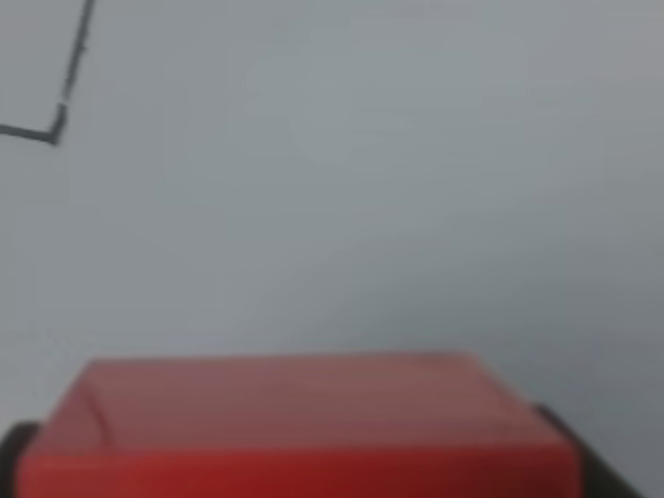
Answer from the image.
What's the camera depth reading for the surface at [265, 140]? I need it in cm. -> 30.9 centimetres
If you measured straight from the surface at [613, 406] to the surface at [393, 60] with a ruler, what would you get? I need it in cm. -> 10.3 centimetres
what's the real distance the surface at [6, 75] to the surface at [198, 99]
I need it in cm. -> 5.1 centimetres
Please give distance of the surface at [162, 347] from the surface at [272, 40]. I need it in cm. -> 8.6 centimetres
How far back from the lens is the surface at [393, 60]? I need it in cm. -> 31.7 centimetres
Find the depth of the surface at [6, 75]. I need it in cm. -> 30.6 centimetres
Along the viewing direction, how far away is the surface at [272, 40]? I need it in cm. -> 31.5 centimetres
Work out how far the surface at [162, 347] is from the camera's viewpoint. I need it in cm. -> 29.4 centimetres
